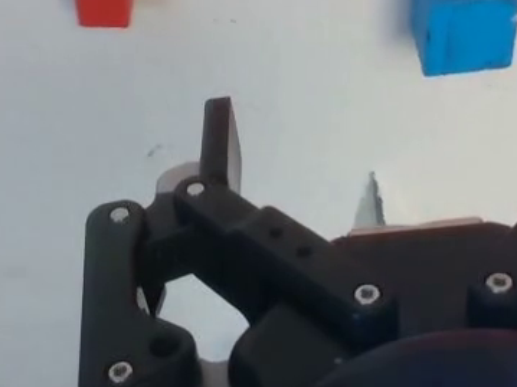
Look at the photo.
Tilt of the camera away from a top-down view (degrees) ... 47
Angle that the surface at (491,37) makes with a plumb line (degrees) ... 88
